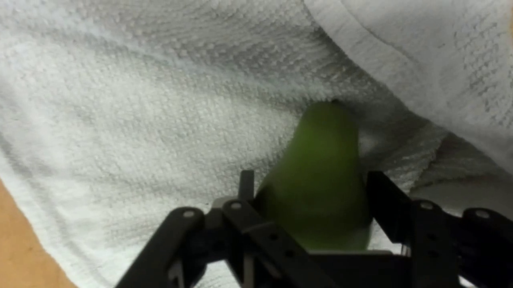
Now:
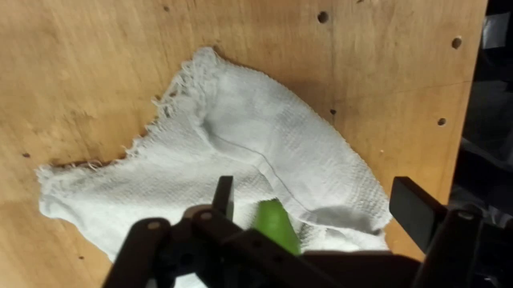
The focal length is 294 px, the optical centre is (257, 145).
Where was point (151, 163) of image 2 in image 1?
out of view
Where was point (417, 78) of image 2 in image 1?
out of view
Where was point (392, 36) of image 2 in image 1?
out of view
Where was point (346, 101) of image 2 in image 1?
out of view
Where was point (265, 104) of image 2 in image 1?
out of view
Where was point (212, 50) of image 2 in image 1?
out of view
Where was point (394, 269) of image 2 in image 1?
on the gripper
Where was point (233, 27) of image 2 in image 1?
out of view
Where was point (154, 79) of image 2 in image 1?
out of view
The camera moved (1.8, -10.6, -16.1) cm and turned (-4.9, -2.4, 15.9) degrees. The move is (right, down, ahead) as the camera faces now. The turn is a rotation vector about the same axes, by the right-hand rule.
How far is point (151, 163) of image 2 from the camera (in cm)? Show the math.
Match in image 1: out of view, so can't triangulate
Depth by eye ≈ 29.7 cm
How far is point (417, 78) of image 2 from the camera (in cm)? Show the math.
Match in image 1: out of view, so can't triangulate
Depth by eye ≈ 28.2 cm
